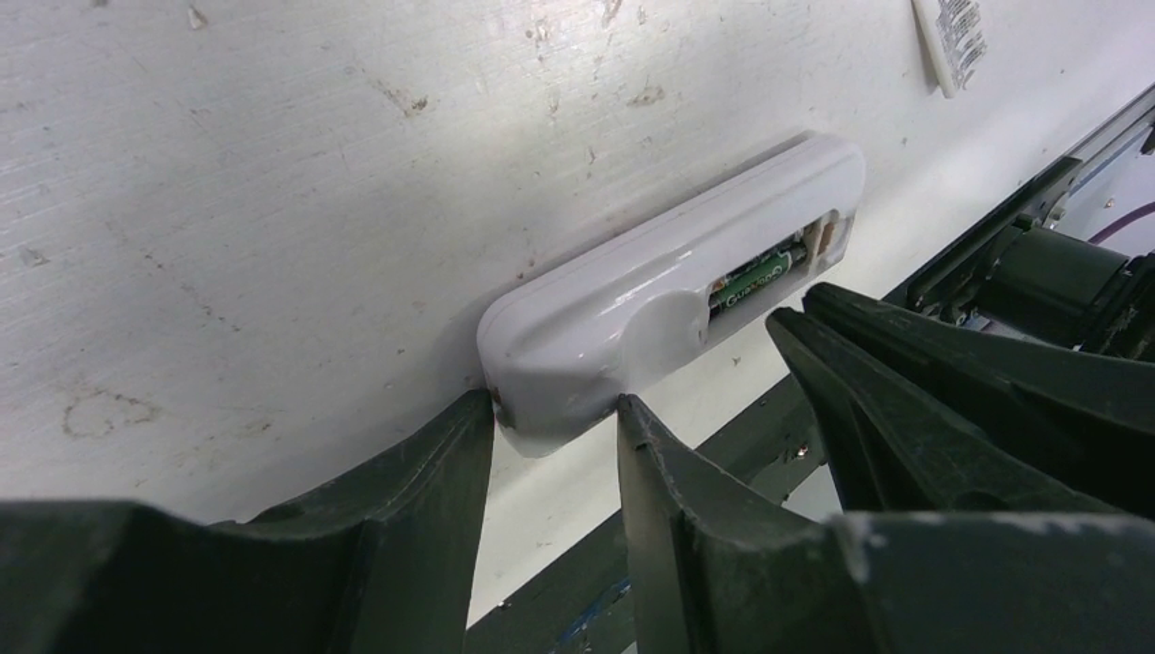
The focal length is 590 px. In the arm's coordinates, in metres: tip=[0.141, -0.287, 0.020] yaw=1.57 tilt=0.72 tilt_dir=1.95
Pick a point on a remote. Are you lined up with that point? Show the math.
Remote: pixel (639, 305)
Spot straight below the gripper: (554, 401)
Error right in the picture ≈ 0.020 m
Error up in the picture ≈ 0.024 m
Picture right, in the arm's axes = (cos(yaw), sin(yaw)) = (cos(1.57), sin(1.57)) = (0.001, 1.000)
Picture up, in the arm's axes = (-sin(yaw), cos(yaw)) = (-1.000, 0.001)
Move = error right × picture right + error up × picture up = 0.020 × (0.001, 1.000) + 0.024 × (-1.000, 0.001) = (-0.024, 0.020) m
Goal = tip + move = (0.141, -0.287) + (-0.024, 0.020) = (0.117, -0.267) m
Length of the move = √((-0.024)² + 0.020²) = 0.031 m
Lined up (within 0.02 m)? 0.031 ≥ 0.02, so no
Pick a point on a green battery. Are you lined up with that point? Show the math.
Green battery: pixel (755, 282)
Spot straight below the gripper: (554, 401)
Error right in the picture ≈ 0.067 m
Error up in the picture ≈ 0.013 m
Picture right, in the arm's axes = (cos(yaw), sin(yaw)) = (cos(1.57), sin(1.57)) = (0.001, 1.000)
Picture up, in the arm's axes = (-sin(yaw), cos(yaw)) = (-1.000, 0.001)
Move = error right × picture right + error up × picture up = 0.067 × (0.001, 1.000) + 0.013 × (-1.000, 0.001) = (-0.013, 0.067) m
Goal = tip + move = (0.141, -0.287) + (-0.013, 0.067) = (0.128, -0.220) m
Length of the move = √((-0.013)² + 0.067²) = 0.068 m
Lined up (within 0.02 m)? 0.068 ≥ 0.02, so no
